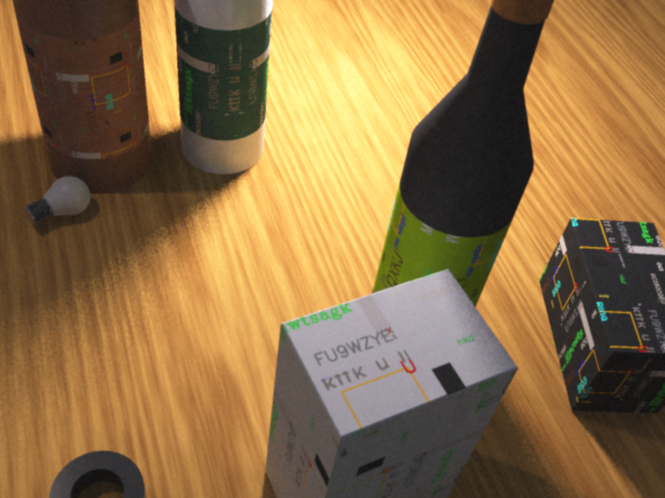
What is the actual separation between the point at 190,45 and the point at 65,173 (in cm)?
15.8

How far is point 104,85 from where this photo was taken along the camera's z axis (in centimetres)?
58.0

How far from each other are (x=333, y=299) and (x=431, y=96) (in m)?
0.29

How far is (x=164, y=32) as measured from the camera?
82.0 centimetres

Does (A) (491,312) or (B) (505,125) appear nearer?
(B) (505,125)

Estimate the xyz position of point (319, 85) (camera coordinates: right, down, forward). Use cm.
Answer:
(-1.3, -16.7, 79.0)

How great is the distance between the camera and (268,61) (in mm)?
637

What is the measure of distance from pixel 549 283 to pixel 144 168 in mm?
358

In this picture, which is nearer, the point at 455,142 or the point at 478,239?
the point at 455,142

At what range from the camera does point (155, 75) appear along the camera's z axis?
0.77 m

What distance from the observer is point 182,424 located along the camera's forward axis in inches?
20.85

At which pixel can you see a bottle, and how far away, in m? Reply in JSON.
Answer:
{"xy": [468, 161], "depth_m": 0.432}

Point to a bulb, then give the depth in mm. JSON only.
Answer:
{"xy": [60, 200], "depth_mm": 617}

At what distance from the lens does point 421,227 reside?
1.557 ft

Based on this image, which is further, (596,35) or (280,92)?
(596,35)

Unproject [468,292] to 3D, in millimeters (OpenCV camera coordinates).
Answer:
(91, 29, 516)

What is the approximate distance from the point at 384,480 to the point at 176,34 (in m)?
0.38

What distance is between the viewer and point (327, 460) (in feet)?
1.23

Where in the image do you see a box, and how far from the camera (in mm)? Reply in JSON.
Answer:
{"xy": [608, 314], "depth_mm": 531}

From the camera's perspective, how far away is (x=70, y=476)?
478 mm
